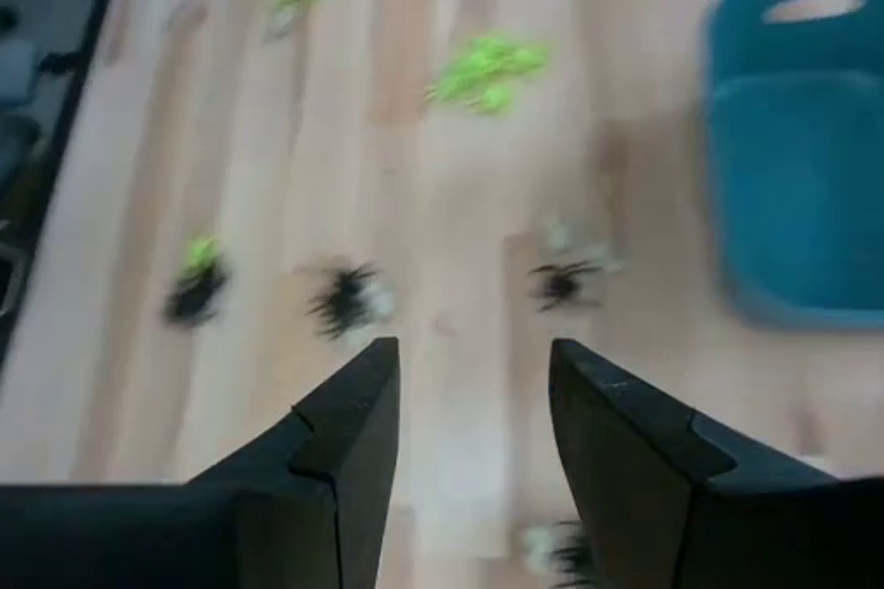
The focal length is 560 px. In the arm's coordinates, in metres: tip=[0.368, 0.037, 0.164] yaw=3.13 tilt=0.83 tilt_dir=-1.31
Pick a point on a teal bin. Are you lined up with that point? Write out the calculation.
Teal bin: at (845, 185)
Going straight down, the gripper lands at: (560, 462)
Offset right in the image ≈ 0.142 m
Offset up in the image ≈ 0.118 m
Image right, in the arm's axes = (cos(yaw), sin(yaw)) = (cos(3.13), sin(3.13)) = (-1.000, 0.012)
Image up, in the arm's axes = (-sin(yaw), cos(yaw)) = (-0.012, -1.000)
Move = offset right × image right + offset up × image up = 0.142 × (-1.000, 0.012) + 0.118 × (-0.012, -1.000) = (-0.143, -0.116) m
Target = tip + move = (0.368, 0.037) + (-0.143, -0.116) = (0.225, -0.079) m
Length of the move = √((-0.143)² + (-0.116)²) = 0.184 m
Lined up (within 0.02 m)? 0.184 ≥ 0.02, so no
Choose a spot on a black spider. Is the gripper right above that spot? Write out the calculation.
Black spider: at (340, 307)
Going straight down, the gripper lands at: (560, 462)
Offset right in the image ≈ -0.109 m
Offset up in the image ≈ 0.082 m
Image right, in the arm's axes = (cos(yaw), sin(yaw)) = (cos(3.13), sin(3.13)) = (-1.000, 0.012)
Image up, in the arm's axes = (-sin(yaw), cos(yaw)) = (-0.012, -1.000)
Move = offset right × image right + offset up × image up = -0.109 × (-1.000, 0.012) + 0.082 × (-0.012, -1.000) = (0.108, -0.083) m
Target = tip + move = (0.368, 0.037) + (0.108, -0.083) = (0.476, -0.046) m
Length of the move = √(0.108² + (-0.083)²) = 0.136 m
Lined up (within 0.02 m)? 0.136 ≥ 0.02, so no
